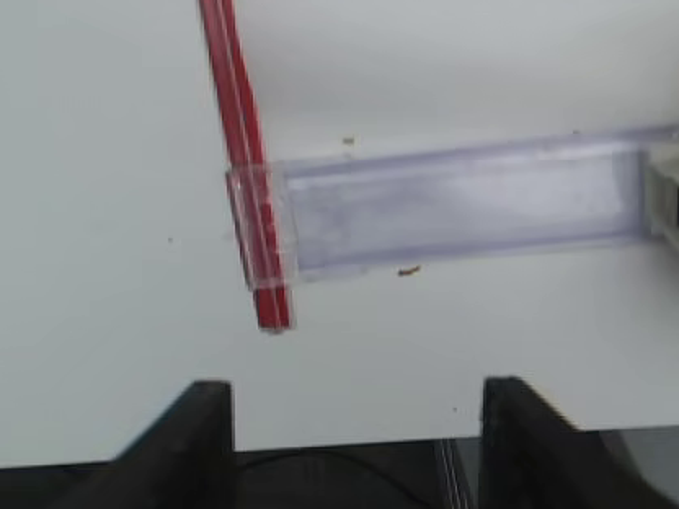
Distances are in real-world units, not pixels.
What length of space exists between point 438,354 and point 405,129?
0.247 ft

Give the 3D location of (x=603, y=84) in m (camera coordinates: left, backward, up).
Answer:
(-0.074, -0.224, 0.048)

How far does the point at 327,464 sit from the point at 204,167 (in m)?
0.12

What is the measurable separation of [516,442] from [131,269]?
0.599 ft

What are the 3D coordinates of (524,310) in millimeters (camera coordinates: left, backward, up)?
(-59, -252, -18)

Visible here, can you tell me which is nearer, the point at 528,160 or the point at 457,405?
the point at 528,160

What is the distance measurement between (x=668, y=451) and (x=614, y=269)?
79mm

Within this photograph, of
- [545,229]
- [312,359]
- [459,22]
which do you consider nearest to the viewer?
[459,22]

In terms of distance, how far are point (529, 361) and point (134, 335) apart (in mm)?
129

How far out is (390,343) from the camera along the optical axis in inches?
10.22

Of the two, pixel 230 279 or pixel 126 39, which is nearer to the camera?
pixel 126 39

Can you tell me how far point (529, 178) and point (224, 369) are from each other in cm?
11.7

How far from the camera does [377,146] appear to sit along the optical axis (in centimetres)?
23.5

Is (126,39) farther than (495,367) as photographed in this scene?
No

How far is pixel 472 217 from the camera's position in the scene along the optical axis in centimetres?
24.1

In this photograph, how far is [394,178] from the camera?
0.781 ft

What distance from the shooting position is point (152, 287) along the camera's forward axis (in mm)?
257

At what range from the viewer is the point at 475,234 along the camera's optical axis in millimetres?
243

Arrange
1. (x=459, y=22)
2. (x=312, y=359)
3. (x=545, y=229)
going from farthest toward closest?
(x=312, y=359) > (x=545, y=229) > (x=459, y=22)

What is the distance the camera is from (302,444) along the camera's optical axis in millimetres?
277

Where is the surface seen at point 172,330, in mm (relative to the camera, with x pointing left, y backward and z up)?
(55, -263, -25)

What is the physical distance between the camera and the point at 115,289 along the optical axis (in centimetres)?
25.9

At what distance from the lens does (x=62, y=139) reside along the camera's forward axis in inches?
9.49
